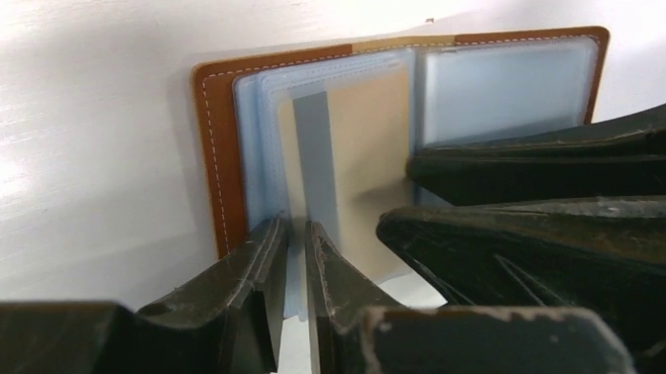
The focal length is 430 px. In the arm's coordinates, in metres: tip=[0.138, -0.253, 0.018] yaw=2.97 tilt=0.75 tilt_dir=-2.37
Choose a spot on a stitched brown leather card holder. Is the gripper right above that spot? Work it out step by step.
Stitched brown leather card holder: pixel (505, 86)
Spot straight below the gripper: (287, 223)
Error right in the image ≈ 0.097 m
Error up in the image ≈ 0.044 m
Image right, in the arm's axes = (cos(yaw), sin(yaw)) = (cos(2.97), sin(2.97)) = (-0.985, 0.171)
Image up, in the arm's axes = (-sin(yaw), cos(yaw)) = (-0.171, -0.985)
Move = error right × image right + error up × image up = 0.097 × (-0.985, 0.171) + 0.044 × (-0.171, -0.985) = (-0.103, -0.027) m
New position = tip + move = (0.138, -0.253) + (-0.103, -0.027) = (0.035, -0.280) m
Length of the move = √((-0.103)² + (-0.027)²) = 0.106 m
Lined up (within 0.02 m)? 0.106 ≥ 0.02, so no
